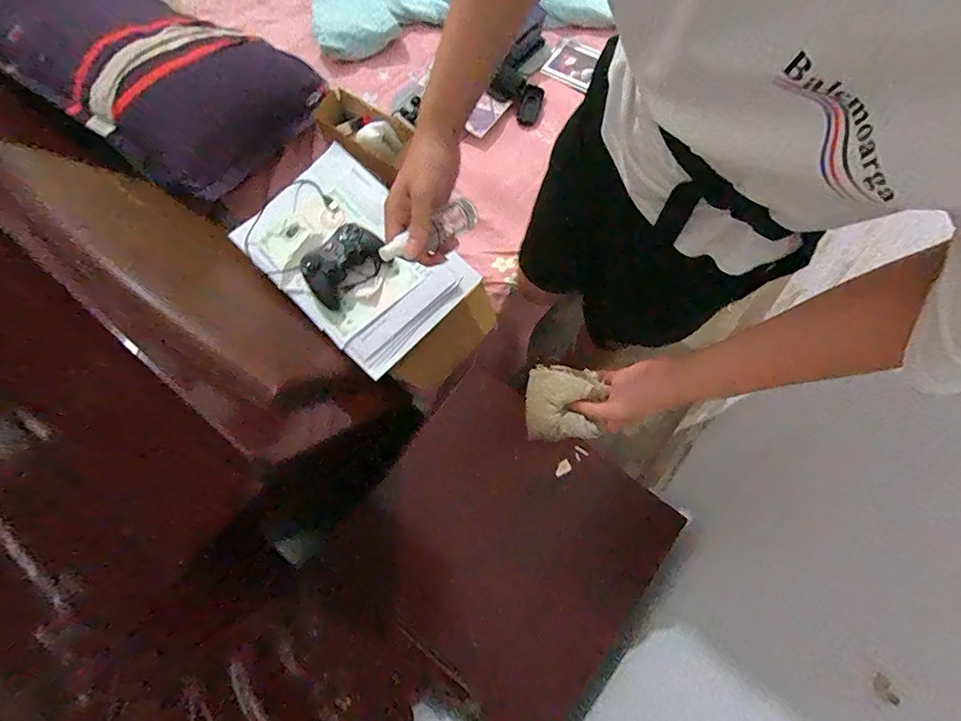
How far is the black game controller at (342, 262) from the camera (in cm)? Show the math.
Opposite edges: (311, 292), (375, 234)
Real size: about 14.9 cm
Size in pixels = sqrt((375 - 311)^2 + (292 - 234)^2) = 86 px
Focal length: about 430 px
Distance = focal length * real size / size in pixels = 430 * 14.9 / 86 = 74.5 cm
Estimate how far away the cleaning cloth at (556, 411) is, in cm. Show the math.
Opposite edges: (525, 396), (606, 396)
Real size: about 10.4 cm
Size in pixels = 606 - 525 = 81 px
Distance = focal length * real size / size in pixels = 430 * 10.4 / 81 = 55.2 cm
